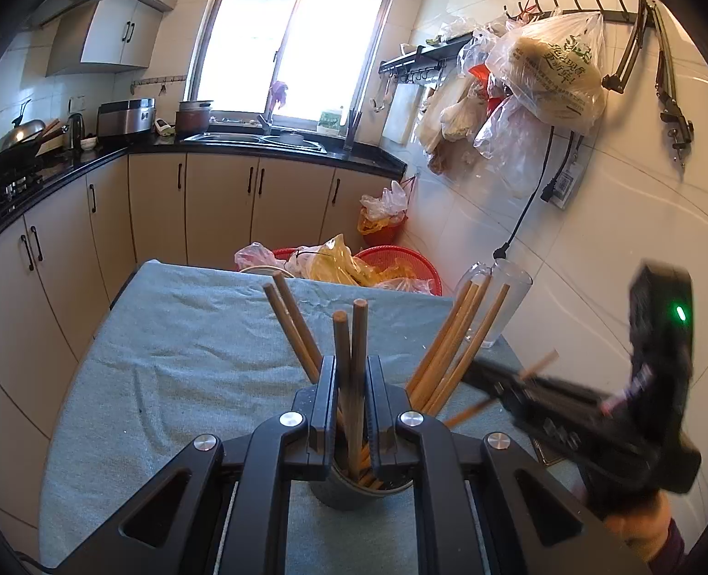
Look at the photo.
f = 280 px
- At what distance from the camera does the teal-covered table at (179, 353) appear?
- 29.7 cm
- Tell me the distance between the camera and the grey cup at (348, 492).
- 16.4 cm
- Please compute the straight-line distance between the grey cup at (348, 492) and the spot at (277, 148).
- 132.4 cm
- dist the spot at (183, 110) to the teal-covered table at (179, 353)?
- 157.5 cm
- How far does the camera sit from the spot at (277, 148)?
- 116.3 cm
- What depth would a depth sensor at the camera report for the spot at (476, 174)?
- 78.6 cm
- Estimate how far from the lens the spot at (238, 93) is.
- 140.7 cm
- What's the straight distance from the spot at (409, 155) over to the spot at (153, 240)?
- 144.0 cm
